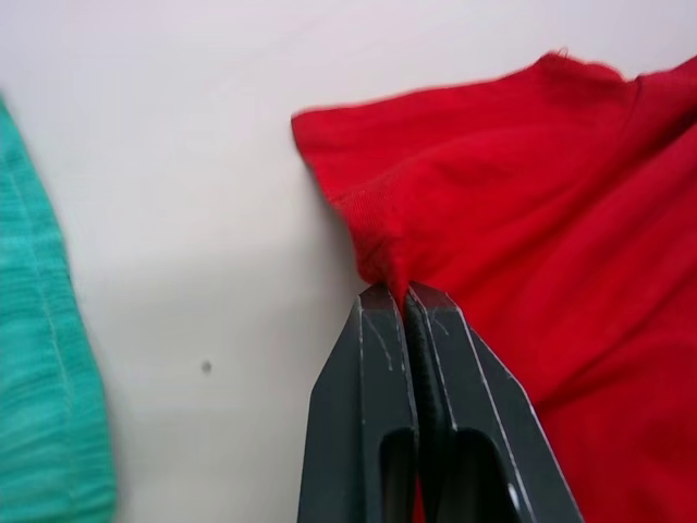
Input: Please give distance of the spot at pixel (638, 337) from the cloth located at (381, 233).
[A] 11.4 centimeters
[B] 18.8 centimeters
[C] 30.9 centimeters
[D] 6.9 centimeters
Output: D
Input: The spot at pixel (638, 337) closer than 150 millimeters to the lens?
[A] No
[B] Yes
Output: B
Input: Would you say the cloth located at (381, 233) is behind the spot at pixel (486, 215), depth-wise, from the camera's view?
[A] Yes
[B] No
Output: B
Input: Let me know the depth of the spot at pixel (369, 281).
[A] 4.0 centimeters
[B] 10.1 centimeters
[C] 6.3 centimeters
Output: B
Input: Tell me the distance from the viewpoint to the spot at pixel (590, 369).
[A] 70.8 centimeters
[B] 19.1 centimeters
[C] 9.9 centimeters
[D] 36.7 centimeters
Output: C
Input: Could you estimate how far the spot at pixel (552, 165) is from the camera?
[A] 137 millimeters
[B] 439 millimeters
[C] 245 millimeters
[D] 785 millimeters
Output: A
